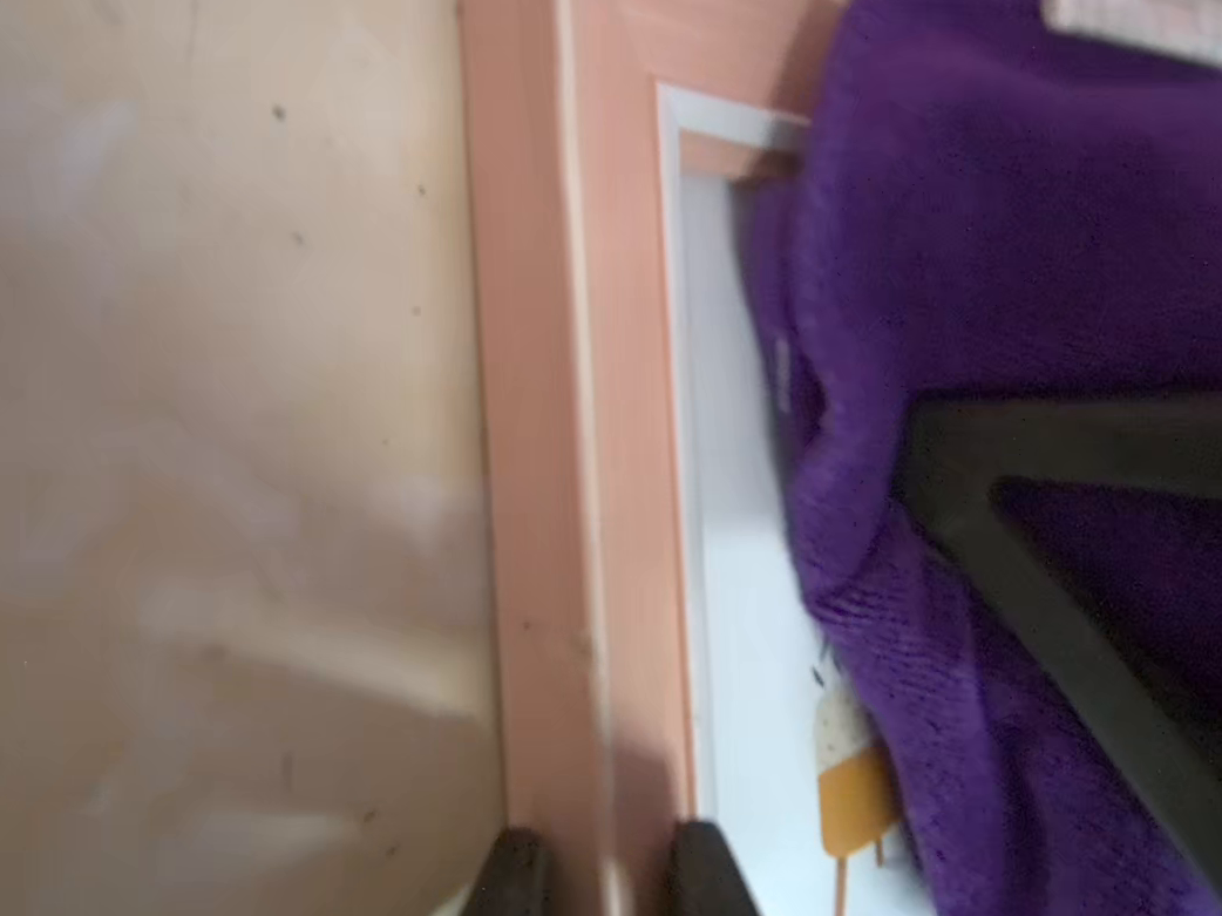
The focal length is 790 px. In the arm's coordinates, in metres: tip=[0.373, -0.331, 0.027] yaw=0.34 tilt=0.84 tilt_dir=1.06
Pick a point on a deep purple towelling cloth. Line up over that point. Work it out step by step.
Deep purple towelling cloth: pixel (1023, 230)
Spot straight below the gripper: (593, 865)
Offset right in the picture ≈ 0.047 m
Offset up in the picture ≈ 0.073 m
Picture right, in the arm's axes = (cos(yaw), sin(yaw)) = (cos(0.34), sin(0.34)) = (0.943, 0.333)
Picture up, in the arm's axes = (-sin(yaw), cos(yaw)) = (-0.333, 0.943)
Move = offset right × picture right + offset up × picture up = 0.047 × (0.943, 0.333) + 0.073 × (-0.333, 0.943) = (0.020, 0.084) m
Goal = tip + move = (0.373, -0.331) + (0.020, 0.084) = (0.393, -0.247) m
Length of the move = √(0.020² + 0.084²) = 0.086 m
Lined up before the move (within 0.02 m)? 0.086 ≥ 0.02, so no
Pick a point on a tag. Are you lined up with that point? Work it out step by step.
Tag: pixel (1100, 5)
Spot straight below the gripper: (593, 865)
Offset right in the picture ≈ 0.054 m
Offset up in the picture ≈ 0.101 m
Picture right, in the arm's axes = (cos(yaw), sin(yaw)) = (cos(0.34), sin(0.34)) = (0.943, 0.333)
Picture up, in the arm's axes = (-sin(yaw), cos(yaw)) = (-0.333, 0.943)
Move = offset right × picture right + offset up × picture up = 0.054 × (0.943, 0.333) + 0.101 × (-0.333, 0.943) = (0.017, 0.113) m
Goal = tip + move = (0.373, -0.331) + (0.017, 0.113) = (0.390, -0.218) m
Length of the move = √(0.017² + 0.113²) = 0.114 m
Lined up (within 0.02 m)? 0.114 ≥ 0.02, so no
